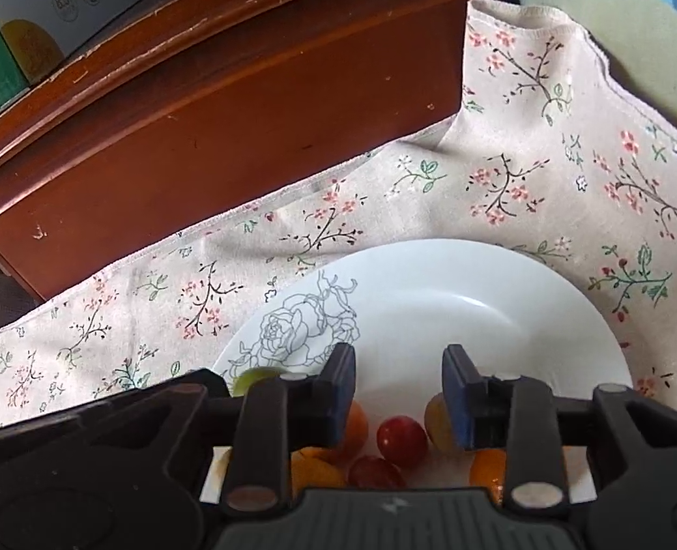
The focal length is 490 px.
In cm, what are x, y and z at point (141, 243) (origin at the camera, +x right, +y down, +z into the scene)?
(-15.8, -2.3, 36.6)

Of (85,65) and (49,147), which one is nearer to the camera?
(85,65)

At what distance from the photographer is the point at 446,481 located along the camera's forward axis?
0.597 ft

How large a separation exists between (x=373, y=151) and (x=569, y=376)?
20.5 cm

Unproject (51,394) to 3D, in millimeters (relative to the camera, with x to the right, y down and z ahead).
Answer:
(-225, 95, 324)

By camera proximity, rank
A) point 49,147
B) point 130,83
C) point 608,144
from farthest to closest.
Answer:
point 49,147 → point 130,83 → point 608,144

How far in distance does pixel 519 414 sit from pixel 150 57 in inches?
10.47

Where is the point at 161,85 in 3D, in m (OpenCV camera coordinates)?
(-0.114, -0.116, 0.275)

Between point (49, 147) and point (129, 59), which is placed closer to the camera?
point (129, 59)

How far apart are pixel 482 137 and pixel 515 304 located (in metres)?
0.136

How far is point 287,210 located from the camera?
343 millimetres

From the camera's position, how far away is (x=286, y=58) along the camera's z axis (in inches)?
10.79

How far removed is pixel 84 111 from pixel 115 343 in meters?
0.163

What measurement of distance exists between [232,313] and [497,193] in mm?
179

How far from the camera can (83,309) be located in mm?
365

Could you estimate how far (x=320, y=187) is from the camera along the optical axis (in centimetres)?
34.1

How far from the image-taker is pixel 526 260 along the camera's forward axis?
0.224 meters

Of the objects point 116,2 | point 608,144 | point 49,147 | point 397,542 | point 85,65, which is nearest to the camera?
point 397,542

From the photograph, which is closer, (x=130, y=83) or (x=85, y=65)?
(x=85, y=65)

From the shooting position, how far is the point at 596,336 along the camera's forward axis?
185 millimetres

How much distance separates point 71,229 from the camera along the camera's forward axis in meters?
0.346

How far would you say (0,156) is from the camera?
0.896 ft

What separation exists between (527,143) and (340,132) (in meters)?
0.123
